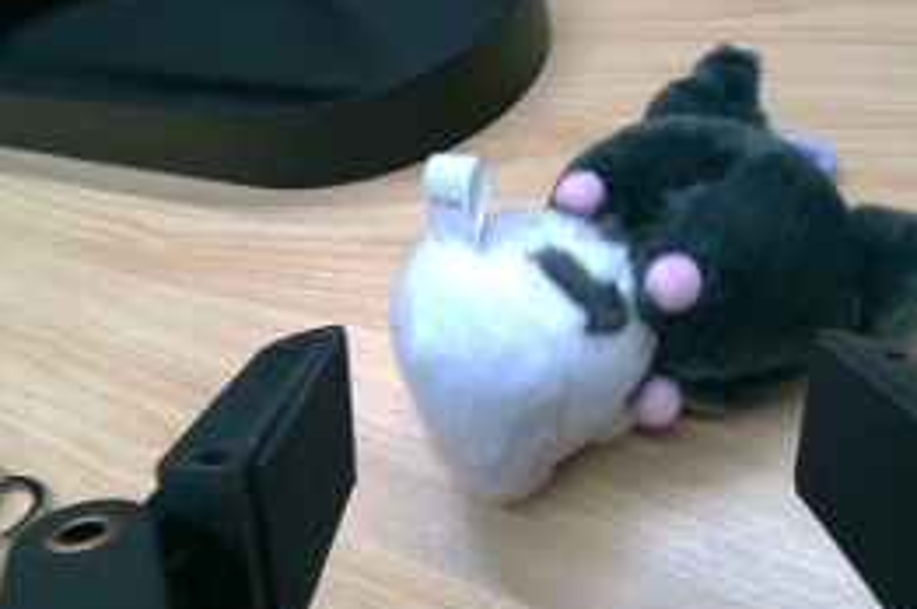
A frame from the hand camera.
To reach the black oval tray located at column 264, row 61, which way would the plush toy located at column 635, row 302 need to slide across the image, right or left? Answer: Left.
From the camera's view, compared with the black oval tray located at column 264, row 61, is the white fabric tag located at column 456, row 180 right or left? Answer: Right.
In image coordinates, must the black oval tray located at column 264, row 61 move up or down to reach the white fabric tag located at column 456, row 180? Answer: Down.
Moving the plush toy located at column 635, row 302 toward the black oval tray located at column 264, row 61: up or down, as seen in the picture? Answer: Up.
